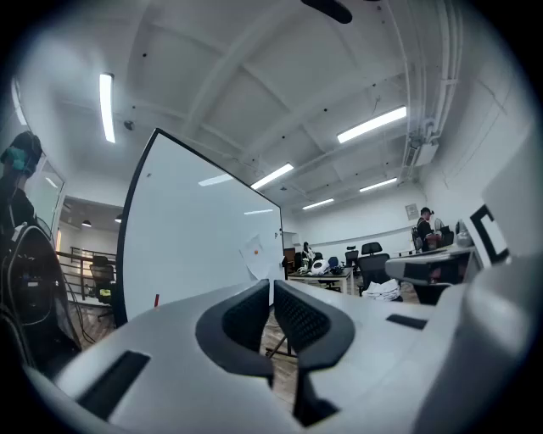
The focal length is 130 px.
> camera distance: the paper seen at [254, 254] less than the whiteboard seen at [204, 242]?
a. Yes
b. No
b.
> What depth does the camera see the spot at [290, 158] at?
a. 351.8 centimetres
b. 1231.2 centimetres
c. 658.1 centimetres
a.
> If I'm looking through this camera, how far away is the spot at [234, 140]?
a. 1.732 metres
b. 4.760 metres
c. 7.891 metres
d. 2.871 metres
d.
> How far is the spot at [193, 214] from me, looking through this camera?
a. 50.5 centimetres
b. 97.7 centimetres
a.
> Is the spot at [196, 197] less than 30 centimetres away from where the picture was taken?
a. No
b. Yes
a.
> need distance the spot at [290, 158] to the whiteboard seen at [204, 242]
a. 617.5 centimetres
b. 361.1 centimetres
b.
